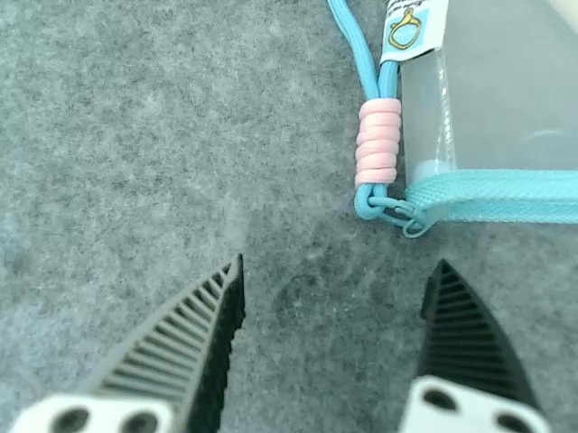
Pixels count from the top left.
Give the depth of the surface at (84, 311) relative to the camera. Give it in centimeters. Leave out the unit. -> 15.6
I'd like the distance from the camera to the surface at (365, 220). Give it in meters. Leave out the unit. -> 0.162
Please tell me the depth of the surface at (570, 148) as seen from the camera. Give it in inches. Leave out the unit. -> 6.5
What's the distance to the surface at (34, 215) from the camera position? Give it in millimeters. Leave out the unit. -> 168
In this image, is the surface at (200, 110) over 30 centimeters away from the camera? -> no
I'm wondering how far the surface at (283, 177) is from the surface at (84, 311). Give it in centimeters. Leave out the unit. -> 9.3
